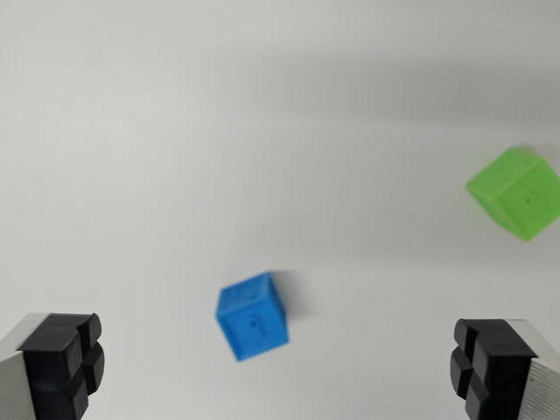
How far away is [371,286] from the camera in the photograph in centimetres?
45.6

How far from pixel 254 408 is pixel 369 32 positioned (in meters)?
0.40

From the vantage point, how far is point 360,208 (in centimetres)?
43.3

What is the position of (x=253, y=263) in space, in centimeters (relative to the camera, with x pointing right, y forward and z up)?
(-3.3, 44.6, -5.3)

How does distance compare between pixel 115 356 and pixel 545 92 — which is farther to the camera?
pixel 115 356

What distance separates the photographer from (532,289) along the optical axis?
1.512 ft

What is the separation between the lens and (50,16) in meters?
0.38

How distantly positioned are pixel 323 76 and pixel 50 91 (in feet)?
0.80

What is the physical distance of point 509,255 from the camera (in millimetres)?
450

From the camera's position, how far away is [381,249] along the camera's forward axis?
0.45 m

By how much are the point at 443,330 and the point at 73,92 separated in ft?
1.41

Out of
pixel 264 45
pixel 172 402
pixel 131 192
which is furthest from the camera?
pixel 172 402

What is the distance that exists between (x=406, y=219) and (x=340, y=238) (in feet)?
0.22

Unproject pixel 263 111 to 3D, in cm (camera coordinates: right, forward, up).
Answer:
(-2.1, 40.5, 9.1)

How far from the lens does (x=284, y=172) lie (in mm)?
421

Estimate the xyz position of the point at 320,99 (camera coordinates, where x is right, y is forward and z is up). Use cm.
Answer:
(3.1, 40.3, 10.2)

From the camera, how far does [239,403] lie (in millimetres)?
490

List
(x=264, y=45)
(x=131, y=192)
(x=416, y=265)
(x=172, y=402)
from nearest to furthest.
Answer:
(x=264, y=45) < (x=131, y=192) < (x=416, y=265) < (x=172, y=402)

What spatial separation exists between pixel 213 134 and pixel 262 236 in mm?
110

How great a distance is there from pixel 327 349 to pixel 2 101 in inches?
15.47

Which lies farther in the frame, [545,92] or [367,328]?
[367,328]

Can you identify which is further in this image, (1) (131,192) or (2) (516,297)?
(2) (516,297)

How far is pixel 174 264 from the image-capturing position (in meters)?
0.44
